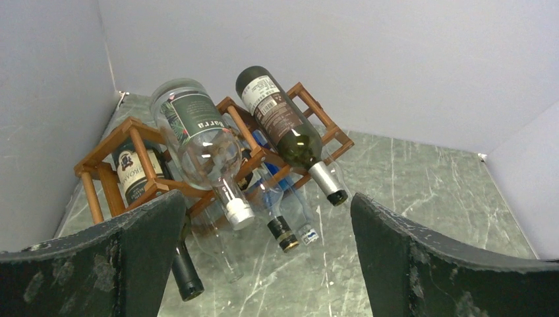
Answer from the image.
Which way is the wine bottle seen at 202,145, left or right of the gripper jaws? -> Left
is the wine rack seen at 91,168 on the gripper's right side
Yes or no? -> No
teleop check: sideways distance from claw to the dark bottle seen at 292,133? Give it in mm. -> Right: 25 millimetres
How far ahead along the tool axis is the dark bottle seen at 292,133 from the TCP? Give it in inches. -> 9.3 inches
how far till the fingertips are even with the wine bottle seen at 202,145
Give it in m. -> 0.174 metres
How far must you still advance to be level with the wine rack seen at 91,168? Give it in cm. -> 18.2 centimetres
